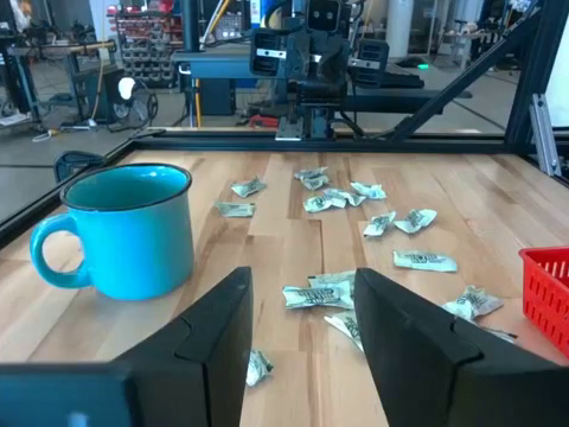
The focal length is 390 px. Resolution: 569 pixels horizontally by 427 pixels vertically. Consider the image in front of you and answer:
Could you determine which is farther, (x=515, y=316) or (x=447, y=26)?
(x=447, y=26)

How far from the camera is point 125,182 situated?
0.352 metres

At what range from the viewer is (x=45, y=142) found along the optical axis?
3047mm

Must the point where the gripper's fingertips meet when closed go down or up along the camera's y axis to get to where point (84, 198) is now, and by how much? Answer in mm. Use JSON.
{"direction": "up", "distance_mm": 33}

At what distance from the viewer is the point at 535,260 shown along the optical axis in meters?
0.315

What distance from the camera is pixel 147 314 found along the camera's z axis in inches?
12.37

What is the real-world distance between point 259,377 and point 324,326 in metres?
0.075

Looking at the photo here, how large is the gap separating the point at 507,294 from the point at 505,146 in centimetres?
43.7

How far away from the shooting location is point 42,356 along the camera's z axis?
0.267 m

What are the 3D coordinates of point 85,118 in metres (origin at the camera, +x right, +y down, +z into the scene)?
(-1.830, -0.878, 3.453)

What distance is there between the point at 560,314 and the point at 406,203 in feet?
0.828

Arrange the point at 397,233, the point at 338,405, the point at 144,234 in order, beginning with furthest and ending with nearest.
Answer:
the point at 397,233
the point at 144,234
the point at 338,405

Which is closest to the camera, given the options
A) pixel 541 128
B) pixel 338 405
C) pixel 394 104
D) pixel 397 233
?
pixel 338 405

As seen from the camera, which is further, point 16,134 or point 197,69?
point 16,134

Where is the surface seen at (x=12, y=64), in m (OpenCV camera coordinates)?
(-2.354, -1.287, 3.207)

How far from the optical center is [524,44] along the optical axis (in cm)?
66.5

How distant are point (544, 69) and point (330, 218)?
488 millimetres

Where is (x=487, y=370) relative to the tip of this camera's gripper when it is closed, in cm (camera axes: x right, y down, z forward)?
(2.3, 0.2, -5.4)

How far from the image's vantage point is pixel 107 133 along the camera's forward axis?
3.230 meters

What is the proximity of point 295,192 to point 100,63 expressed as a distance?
359.1cm

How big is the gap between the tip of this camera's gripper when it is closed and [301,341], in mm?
205

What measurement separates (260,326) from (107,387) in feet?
0.942

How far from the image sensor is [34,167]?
2621 mm

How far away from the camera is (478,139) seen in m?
0.721

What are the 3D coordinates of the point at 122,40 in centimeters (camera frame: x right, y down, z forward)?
(-143.8, -152.9, 334.1)

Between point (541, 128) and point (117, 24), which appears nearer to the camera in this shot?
point (541, 128)

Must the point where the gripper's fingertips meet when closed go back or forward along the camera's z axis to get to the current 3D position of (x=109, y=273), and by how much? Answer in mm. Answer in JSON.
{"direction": "forward", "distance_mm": 206}
